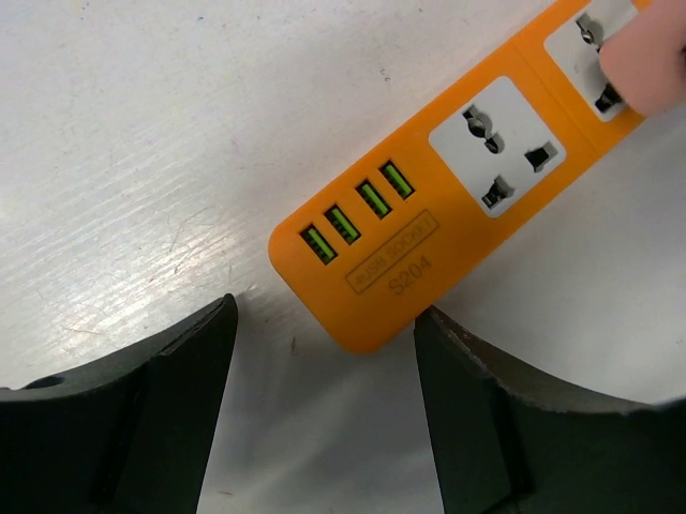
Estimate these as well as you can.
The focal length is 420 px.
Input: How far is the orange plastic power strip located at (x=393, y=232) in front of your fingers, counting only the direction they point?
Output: roughly 0.5cm
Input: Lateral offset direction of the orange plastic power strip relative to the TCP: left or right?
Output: right
